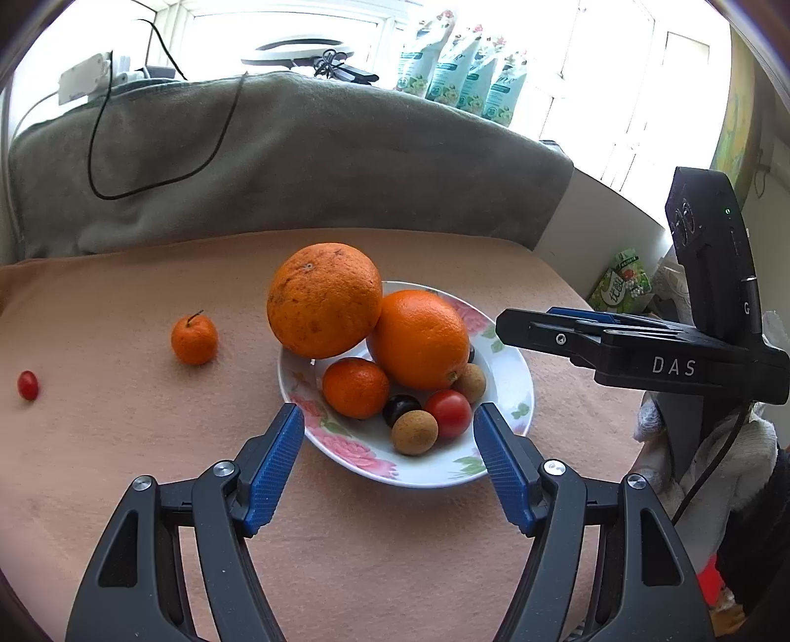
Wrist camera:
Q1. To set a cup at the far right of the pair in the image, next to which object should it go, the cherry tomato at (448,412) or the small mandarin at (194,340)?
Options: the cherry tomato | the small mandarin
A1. the cherry tomato

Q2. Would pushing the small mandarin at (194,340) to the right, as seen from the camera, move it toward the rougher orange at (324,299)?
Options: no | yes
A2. yes

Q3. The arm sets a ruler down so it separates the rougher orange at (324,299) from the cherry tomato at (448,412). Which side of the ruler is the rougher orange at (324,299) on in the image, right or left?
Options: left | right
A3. left

